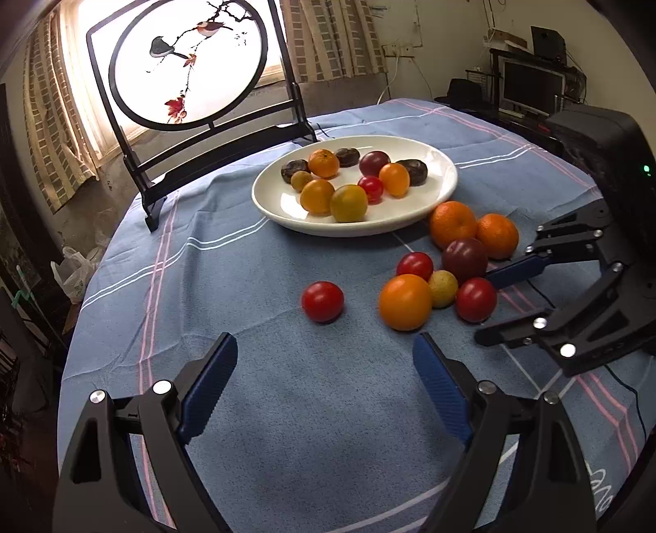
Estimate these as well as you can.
Input: Any lone red tomato in view?
Output: yep
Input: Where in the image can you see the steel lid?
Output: There isn't a steel lid in this view.
